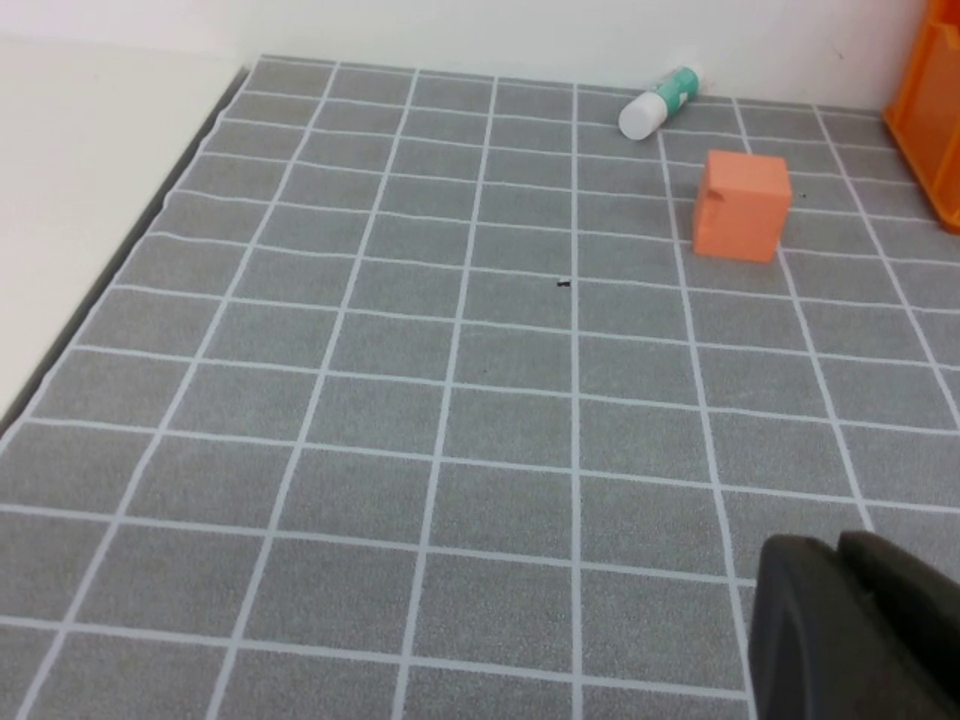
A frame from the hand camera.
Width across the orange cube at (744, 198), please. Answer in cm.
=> 4 cm, roughly.
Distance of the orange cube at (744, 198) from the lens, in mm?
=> Its depth is about 405 mm.
